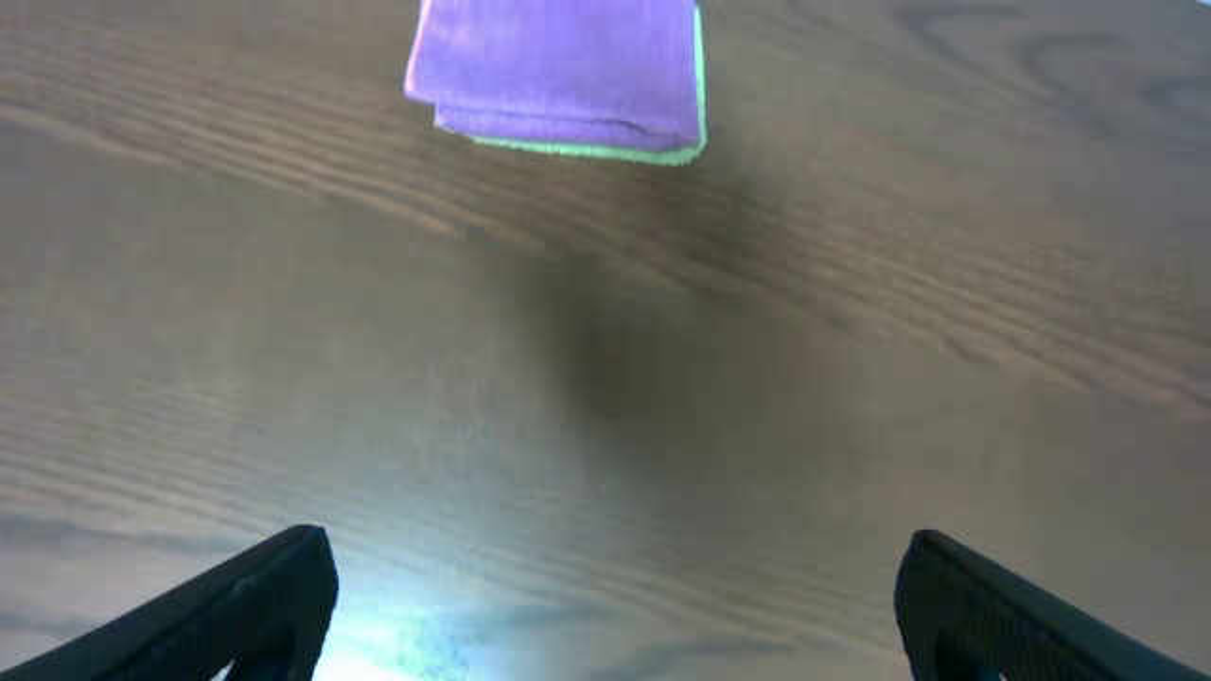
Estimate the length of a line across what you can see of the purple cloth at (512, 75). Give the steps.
True size ~ 15.6 cm
Opposite edges: (407, 75), (695, 75)
Size in the image = 695 - 407 = 288 px
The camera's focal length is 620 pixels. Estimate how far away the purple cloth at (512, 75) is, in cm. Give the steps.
Depth = focal length * true size / size in the image = 620 * 15.6 / 288 = 33.6 cm
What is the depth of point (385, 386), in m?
0.324
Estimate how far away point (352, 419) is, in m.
0.318
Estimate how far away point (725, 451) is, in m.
0.343
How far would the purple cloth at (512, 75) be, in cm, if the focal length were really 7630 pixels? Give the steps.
Depth = focal length * true size / size in the image = 7630 * 15.6 / 288 = 413.3 cm
